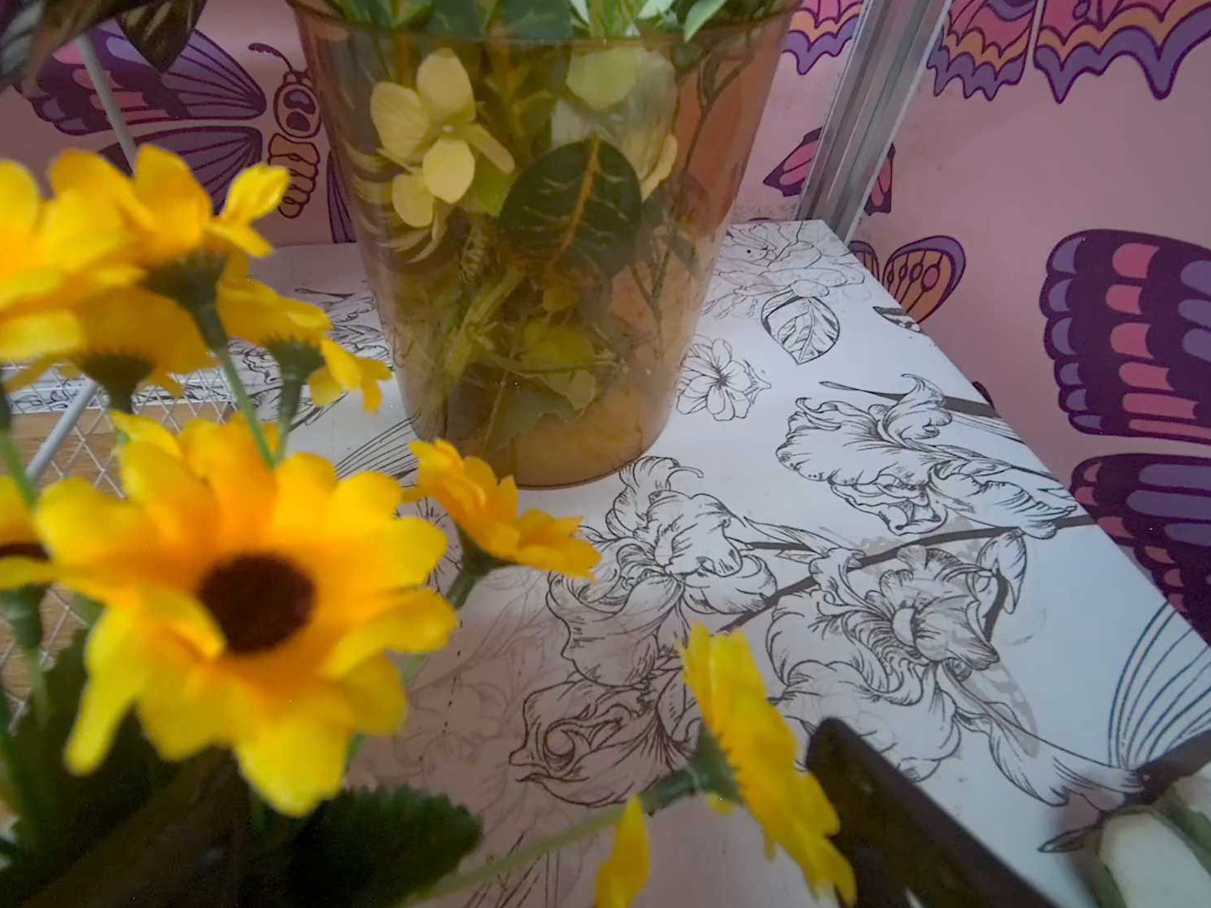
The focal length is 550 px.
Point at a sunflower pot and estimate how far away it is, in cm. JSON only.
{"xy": [545, 165], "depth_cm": 15.1}
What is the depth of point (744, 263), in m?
0.377
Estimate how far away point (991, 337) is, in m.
0.328
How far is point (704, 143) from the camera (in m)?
0.160
